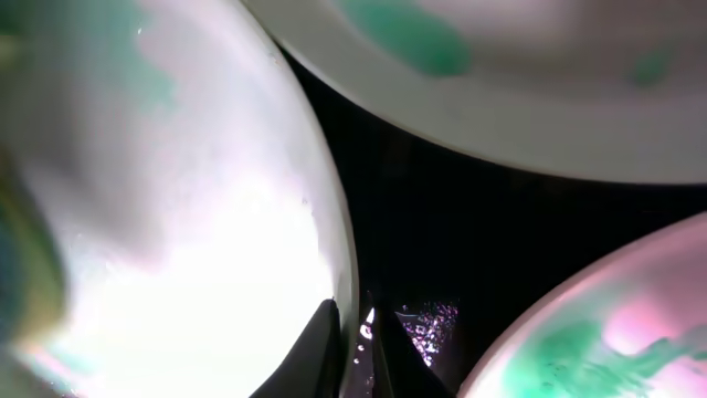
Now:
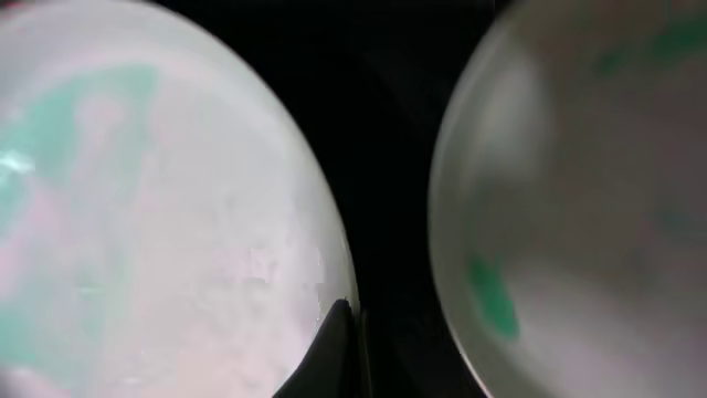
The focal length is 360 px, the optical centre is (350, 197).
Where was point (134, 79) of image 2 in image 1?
out of view
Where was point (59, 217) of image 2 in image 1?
out of view
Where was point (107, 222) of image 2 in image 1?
out of view
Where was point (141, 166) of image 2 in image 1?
out of view
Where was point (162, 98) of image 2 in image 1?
out of view
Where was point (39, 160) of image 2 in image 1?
out of view
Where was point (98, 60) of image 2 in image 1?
out of view
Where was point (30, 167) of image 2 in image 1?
out of view
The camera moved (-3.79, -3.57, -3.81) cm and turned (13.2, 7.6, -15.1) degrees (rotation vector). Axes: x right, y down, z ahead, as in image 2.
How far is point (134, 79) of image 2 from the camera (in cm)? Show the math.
Same point in image 1: out of view, so can't triangulate
Estimated depth ≈ 11.2 cm
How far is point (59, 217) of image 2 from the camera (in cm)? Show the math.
Same point in image 1: out of view, so can't triangulate
Estimated depth ≈ 11.9 cm
